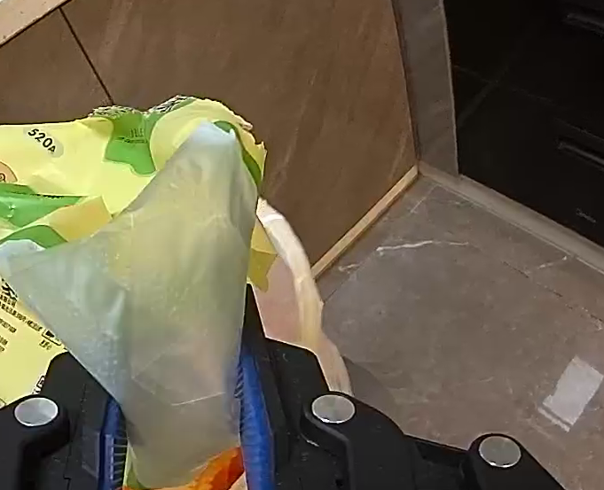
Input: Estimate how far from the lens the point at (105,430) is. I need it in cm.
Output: 8.0
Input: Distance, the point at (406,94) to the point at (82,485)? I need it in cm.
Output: 103.1
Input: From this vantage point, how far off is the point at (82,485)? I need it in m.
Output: 0.069
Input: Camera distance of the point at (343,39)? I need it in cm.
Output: 82.7
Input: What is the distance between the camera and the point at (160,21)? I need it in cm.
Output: 58.9
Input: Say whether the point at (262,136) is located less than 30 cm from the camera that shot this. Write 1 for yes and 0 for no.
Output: 0
